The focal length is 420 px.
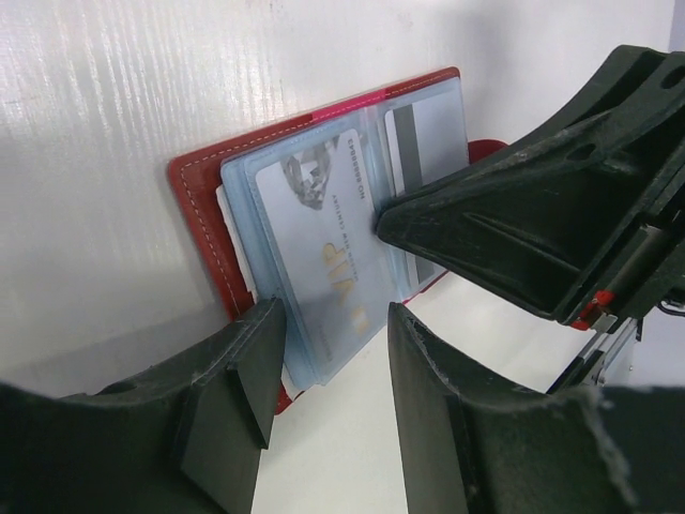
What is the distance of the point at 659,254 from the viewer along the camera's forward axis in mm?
148

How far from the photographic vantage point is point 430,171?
205 millimetres

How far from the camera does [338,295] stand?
0.18m

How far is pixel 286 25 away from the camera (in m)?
0.14

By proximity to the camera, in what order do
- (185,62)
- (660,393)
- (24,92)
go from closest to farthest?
(660,393) → (24,92) → (185,62)

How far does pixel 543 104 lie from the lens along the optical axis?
0.963 ft

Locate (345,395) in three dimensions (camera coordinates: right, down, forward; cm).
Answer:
(-0.1, 6.4, 20.0)

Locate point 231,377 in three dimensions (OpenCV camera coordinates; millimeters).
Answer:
(-24, 24, 86)

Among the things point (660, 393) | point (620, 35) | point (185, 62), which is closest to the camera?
point (660, 393)

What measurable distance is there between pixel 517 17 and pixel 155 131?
0.23 metres

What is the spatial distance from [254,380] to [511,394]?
0.202 ft

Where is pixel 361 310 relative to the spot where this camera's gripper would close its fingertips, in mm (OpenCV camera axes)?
(11, 6, 38)

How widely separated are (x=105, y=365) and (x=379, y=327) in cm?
11.6

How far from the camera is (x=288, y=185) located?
0.15 meters

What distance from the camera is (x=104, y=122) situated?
0.369 feet

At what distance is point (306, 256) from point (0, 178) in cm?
9.3

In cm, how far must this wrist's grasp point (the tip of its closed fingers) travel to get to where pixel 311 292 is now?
1.9

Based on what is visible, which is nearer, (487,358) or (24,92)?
(24,92)

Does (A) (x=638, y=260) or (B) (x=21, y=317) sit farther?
(A) (x=638, y=260)

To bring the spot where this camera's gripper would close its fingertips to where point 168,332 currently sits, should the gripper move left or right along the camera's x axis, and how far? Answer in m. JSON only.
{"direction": "left", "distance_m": 0.053}

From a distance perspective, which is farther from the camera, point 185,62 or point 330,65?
point 330,65

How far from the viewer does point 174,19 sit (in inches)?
4.74

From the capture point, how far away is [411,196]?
0.19 metres

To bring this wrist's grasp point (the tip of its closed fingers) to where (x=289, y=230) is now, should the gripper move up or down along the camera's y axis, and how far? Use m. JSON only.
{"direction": "up", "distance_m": 0.027}

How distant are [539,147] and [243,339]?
13.0 centimetres

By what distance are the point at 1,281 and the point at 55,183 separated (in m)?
0.03

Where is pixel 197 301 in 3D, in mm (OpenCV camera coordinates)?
(-50, 13, 140)
